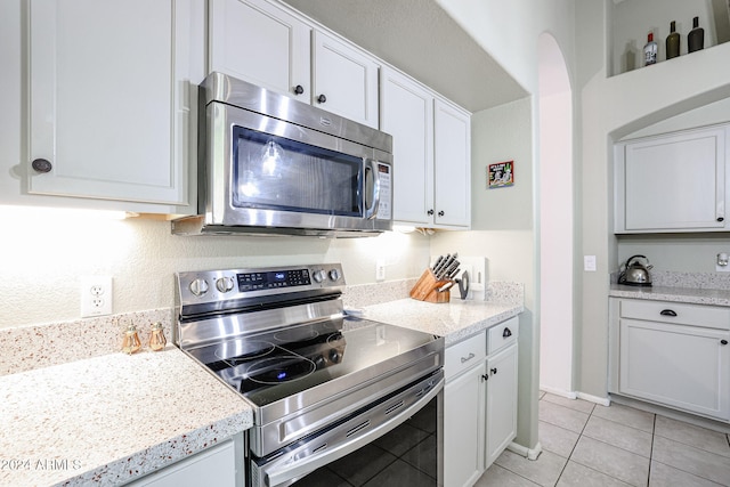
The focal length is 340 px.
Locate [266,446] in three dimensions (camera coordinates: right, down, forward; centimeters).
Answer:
(-22, 46, 78)

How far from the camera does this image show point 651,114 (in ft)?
8.25

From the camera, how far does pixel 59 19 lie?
0.80 meters

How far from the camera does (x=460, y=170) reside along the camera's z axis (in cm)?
213

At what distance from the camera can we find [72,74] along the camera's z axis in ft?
2.66

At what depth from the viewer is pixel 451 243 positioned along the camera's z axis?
2.34m

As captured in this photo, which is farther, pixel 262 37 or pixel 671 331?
pixel 671 331

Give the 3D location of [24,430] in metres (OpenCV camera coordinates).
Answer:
(-0.66, 0.36, 0.66)

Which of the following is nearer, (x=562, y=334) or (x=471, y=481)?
(x=471, y=481)

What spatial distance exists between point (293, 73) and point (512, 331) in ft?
5.64

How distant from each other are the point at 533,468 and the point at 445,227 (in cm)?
144

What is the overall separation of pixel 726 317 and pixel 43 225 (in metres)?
3.51

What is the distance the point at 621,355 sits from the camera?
2617mm

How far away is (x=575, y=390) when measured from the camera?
9.14 feet

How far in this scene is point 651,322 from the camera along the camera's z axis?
247 centimetres

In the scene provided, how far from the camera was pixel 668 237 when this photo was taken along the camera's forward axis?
2848mm

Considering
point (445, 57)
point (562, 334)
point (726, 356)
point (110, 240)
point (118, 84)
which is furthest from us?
point (562, 334)

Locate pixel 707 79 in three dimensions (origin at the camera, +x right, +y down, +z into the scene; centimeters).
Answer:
(230, -110, 229)

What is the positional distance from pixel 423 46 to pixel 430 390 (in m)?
1.44

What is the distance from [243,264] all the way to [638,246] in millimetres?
3306

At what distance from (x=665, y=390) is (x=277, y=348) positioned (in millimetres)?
2801

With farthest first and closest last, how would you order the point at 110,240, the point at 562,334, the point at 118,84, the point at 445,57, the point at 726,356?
1. the point at 562,334
2. the point at 726,356
3. the point at 445,57
4. the point at 110,240
5. the point at 118,84

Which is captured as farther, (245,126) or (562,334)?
(562,334)
